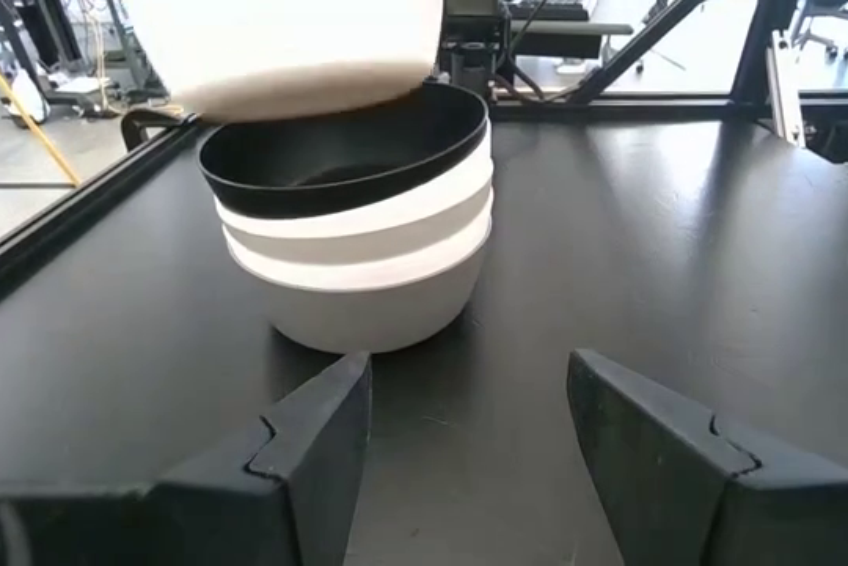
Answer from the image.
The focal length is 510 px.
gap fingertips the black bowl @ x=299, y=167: 289 millimetres
